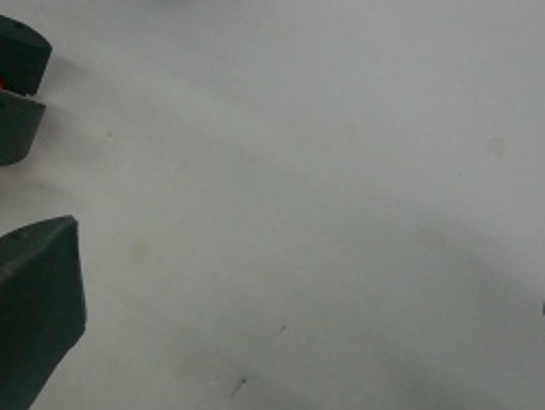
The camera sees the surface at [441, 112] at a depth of 16.8 cm.
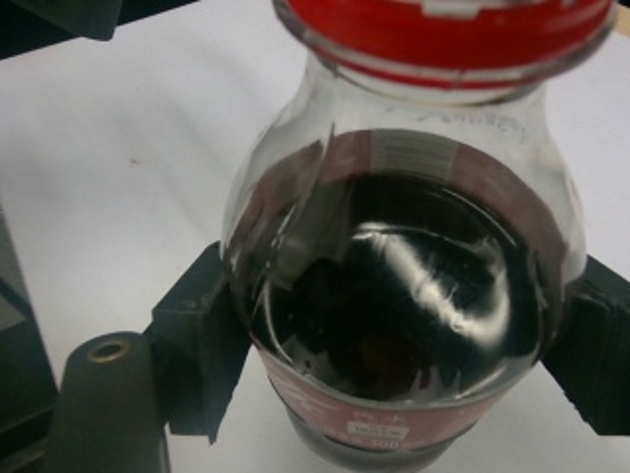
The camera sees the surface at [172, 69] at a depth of 38.0 cm.
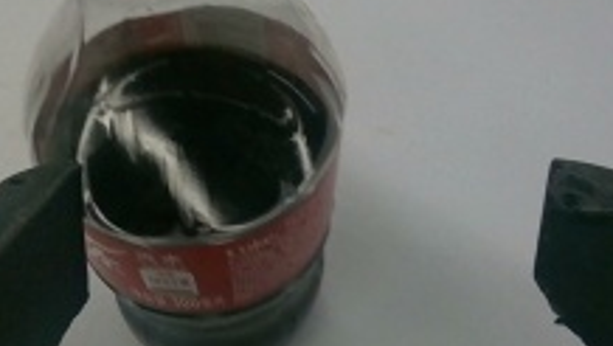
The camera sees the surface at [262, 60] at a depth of 12.8 cm.
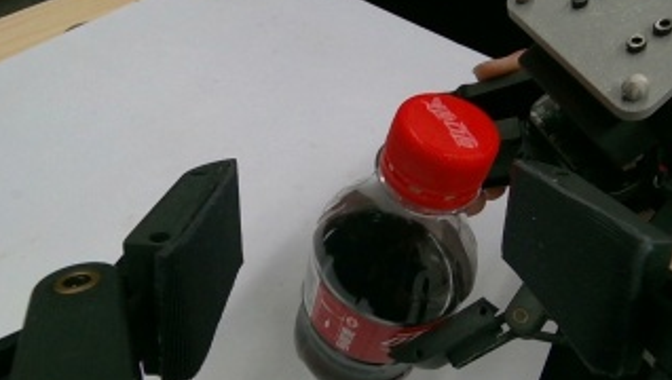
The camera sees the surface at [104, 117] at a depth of 37.0 cm.
